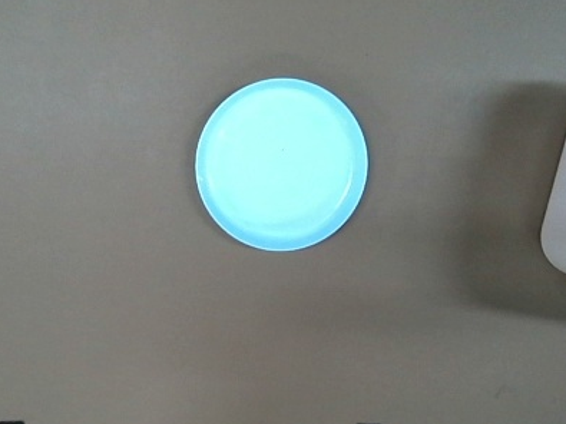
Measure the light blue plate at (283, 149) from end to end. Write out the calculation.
Physical span ≈ 18.7 cm
Opposite edges: (195, 164), (367, 164)
Span in the image = 367 - 195 = 172 px
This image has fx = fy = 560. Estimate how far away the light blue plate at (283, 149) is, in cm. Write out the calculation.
Distance = focal length × physical span / span in the image = 560 × 18.7 / 172 = 60.9 cm
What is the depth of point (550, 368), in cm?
65.1
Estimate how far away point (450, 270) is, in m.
0.64
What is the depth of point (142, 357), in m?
0.67
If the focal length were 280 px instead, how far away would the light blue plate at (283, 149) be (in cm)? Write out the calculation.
Distance = focal length × physical span / span in the image = 280 × 18.7 / 172 = 30.4 cm
